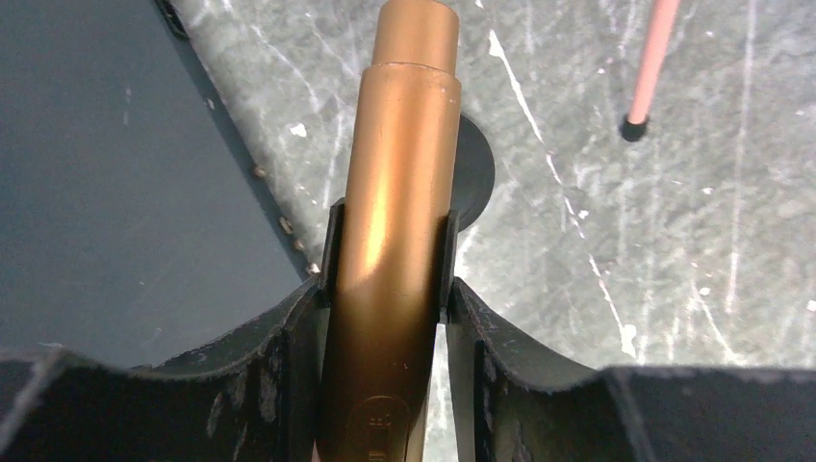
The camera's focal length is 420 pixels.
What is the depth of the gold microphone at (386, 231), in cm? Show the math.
Actual span ≈ 3.0 cm
Opposite edges: (342, 227), (439, 237)
Apparent span = sqrt((439 - 342)^2 + (237 - 227)^2) = 98 px
Depth = focal length * actual span / apparent span = 420 * 3.0 / 98 = 12.9 cm
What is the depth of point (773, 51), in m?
0.345
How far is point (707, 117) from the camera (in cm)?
35.5
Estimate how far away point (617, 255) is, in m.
0.379
